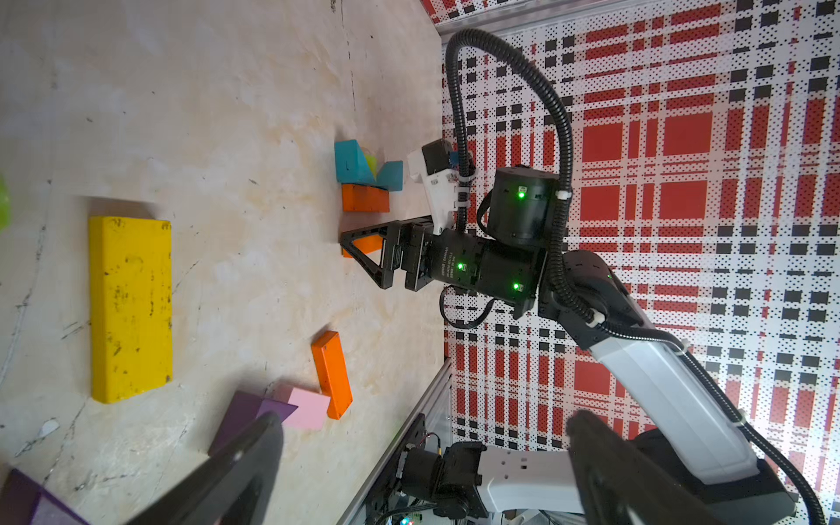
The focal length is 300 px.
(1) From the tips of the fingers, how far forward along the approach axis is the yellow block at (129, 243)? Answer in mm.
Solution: 78
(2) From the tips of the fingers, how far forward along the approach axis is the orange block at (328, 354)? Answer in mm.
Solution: 165
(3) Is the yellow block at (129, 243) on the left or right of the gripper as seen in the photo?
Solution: left
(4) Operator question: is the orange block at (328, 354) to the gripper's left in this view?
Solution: yes
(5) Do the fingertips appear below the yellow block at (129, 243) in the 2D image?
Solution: yes
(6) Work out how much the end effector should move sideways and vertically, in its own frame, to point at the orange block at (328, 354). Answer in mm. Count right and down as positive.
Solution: [-97, 128]
